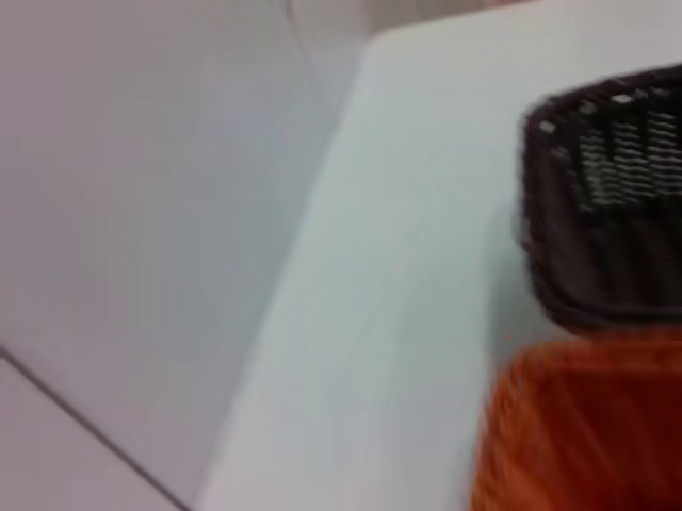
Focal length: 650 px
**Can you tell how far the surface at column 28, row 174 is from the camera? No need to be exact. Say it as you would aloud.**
thirty-eight centimetres

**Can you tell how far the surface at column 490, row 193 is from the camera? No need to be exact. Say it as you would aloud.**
sixty-two centimetres

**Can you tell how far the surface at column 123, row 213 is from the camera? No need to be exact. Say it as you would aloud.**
forty-four centimetres

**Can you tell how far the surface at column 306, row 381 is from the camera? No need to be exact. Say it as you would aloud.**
fifty-four centimetres

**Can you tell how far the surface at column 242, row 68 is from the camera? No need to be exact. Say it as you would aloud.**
sixty centimetres

